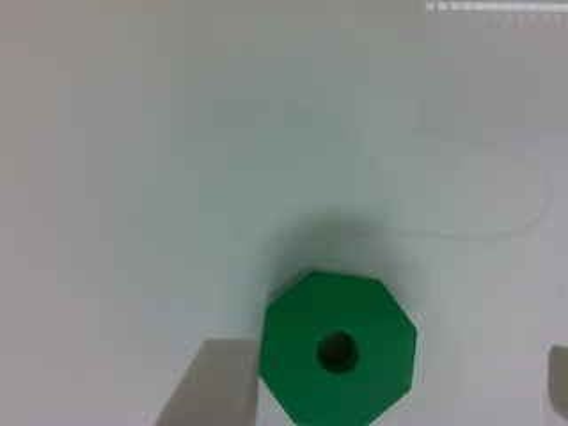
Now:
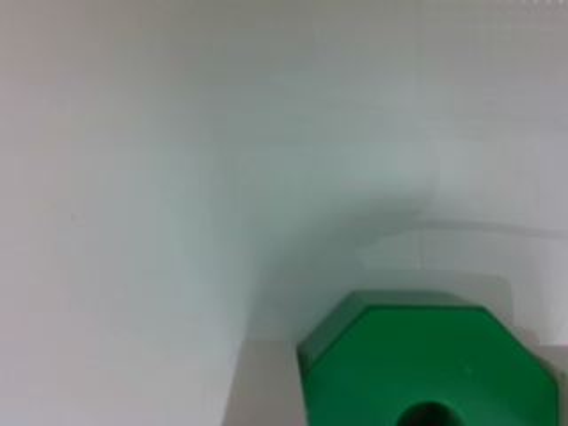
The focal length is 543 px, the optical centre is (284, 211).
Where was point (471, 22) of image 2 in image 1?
[391, 95]
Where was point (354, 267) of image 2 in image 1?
[314, 252]
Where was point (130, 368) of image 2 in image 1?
[170, 314]
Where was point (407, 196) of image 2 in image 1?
[349, 207]
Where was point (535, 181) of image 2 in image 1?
[432, 199]
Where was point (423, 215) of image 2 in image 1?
[359, 220]
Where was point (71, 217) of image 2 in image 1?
[134, 218]
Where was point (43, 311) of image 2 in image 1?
[116, 277]
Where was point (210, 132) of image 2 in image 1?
[222, 165]
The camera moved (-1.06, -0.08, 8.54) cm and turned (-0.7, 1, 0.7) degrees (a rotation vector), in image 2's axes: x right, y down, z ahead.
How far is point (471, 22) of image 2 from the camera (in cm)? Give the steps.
Same point in image 1: (391, 95)
Lens distortion: small
Corrected for the turn = (391, 95) rotated by (0.7, -1, -0.7) degrees = (380, 87)
Parallax in x = 380 − 471 = -91 px
Pixels from centre = 380 − 284 = 96 px
Depth = (focal length × move right − pixels from centre × move ahead) / parallax = (543 × (-1.06) − 96 × 8.54) / (-91) = (-575.58 − 819.84) / (-91) = -1395.42 / (-91) = 15.3 cm
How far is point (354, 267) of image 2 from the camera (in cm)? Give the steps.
Same point in image 1: (314, 252)
Lens distortion: small
Corrected for the turn = (314, 252) rotated by (0.7, -1, -0.7) degrees = (305, 245)
Parallax in x = 305 − 354 = -49 px
Pixels from centre = 305 − 284 = 21 px
Depth = (focal length × move right − pixels from centre × move ahead) / parallax = (543 × (-1.06) − 21 × 8.54) / (-49) = (-575.58 − 179.34) / (-49) = -754.92 / (-49) = 15.4 cm
